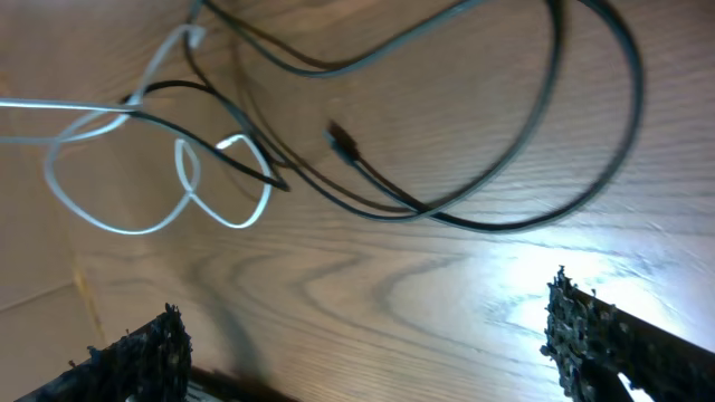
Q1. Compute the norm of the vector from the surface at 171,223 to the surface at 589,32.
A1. They're about 485 mm apart.

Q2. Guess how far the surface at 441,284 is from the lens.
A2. It's roughly 268 mm from the lens.

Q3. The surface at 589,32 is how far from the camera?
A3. Around 177 mm.

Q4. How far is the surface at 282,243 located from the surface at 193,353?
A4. That's roughly 336 mm.

